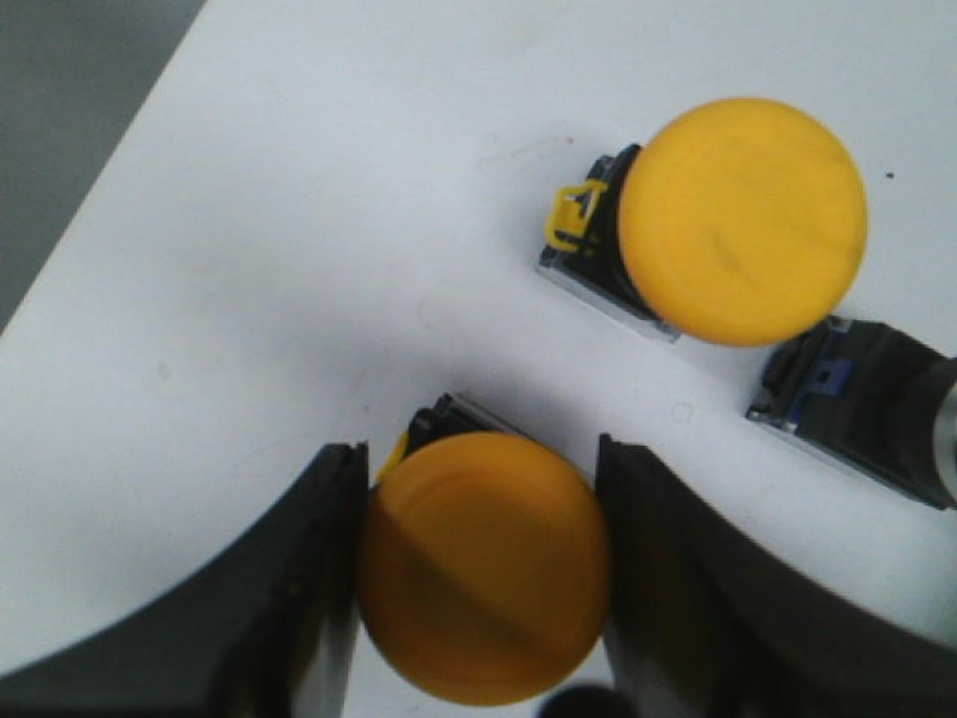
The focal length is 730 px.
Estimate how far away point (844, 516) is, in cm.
19.1
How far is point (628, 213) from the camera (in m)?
0.114
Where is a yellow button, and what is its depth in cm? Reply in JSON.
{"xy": [742, 210], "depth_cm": 11.2}
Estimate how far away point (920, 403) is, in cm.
13.5
